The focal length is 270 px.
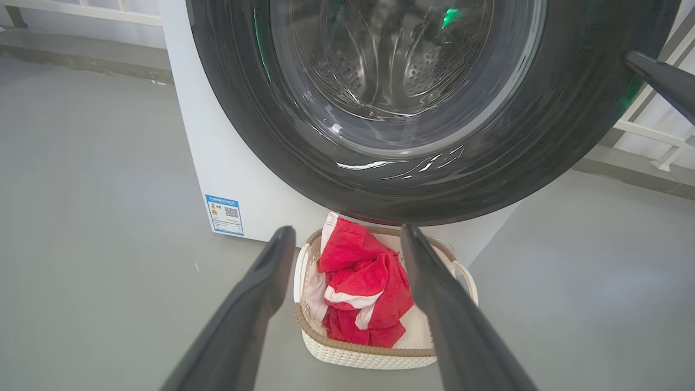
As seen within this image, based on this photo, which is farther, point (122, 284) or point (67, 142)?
point (67, 142)

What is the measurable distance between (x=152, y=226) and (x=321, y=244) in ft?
1.426

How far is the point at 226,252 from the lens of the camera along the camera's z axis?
586 millimetres

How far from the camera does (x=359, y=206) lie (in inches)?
15.66

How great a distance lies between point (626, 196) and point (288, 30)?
149.0 centimetres

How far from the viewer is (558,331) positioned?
0.564 m

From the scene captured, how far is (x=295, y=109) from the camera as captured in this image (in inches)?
14.93

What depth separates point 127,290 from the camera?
49.0cm

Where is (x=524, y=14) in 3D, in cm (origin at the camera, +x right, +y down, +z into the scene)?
(19.6, -19.6, 28.0)

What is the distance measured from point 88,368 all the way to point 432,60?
2.306 ft

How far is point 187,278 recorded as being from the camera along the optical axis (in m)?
0.528

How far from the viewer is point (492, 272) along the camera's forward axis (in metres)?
0.660

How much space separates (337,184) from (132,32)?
1387mm

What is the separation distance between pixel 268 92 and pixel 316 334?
0.332 m

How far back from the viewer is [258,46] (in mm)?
327

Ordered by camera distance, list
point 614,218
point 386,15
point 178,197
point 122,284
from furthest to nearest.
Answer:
point 614,218 > point 178,197 > point 122,284 > point 386,15

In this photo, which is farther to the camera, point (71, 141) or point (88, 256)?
point (71, 141)

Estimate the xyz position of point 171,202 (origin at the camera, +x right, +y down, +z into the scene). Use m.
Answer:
(-0.448, 0.029, 0.663)

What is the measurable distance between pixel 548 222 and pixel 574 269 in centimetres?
18.4

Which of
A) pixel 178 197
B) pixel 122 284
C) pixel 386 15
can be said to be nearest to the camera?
pixel 386 15

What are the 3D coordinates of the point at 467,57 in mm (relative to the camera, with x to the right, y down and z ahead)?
(158, -177, 342)

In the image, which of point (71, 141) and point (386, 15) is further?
point (71, 141)

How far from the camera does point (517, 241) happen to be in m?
0.767
